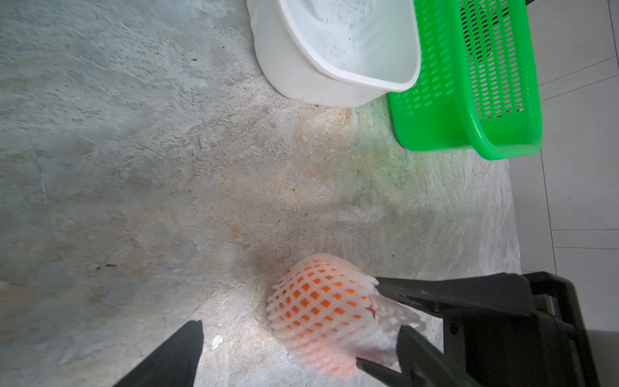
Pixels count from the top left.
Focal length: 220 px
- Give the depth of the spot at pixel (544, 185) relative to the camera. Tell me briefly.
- Looks like 543 millimeters.
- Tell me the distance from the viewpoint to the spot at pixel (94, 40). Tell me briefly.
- It's 129 millimeters away.
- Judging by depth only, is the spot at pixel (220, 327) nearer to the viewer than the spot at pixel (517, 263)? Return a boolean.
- True
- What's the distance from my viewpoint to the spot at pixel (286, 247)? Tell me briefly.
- Approximately 186 millimeters.
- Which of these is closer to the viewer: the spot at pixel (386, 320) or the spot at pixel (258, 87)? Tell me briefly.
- Pretty sure it's the spot at pixel (386, 320).
